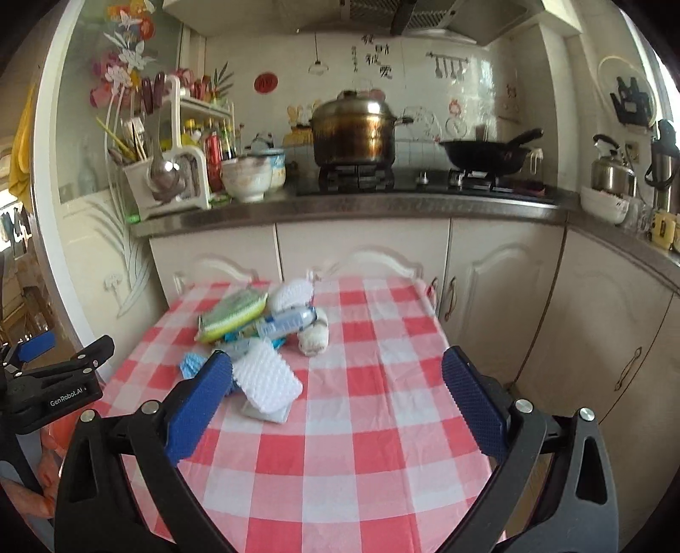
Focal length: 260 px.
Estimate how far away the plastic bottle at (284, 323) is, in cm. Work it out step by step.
True size ≈ 9.7 cm
Opposite edges: (257, 331), (316, 314)
Apparent size = √((316 − 257)² + (331 − 314)²) = 61 px
Depth = focal length × true size ÷ apparent size = 260 × 9.7 ÷ 61 = 41.3 cm
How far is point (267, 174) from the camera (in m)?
0.576
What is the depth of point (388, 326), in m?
0.452
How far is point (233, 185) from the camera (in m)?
0.550
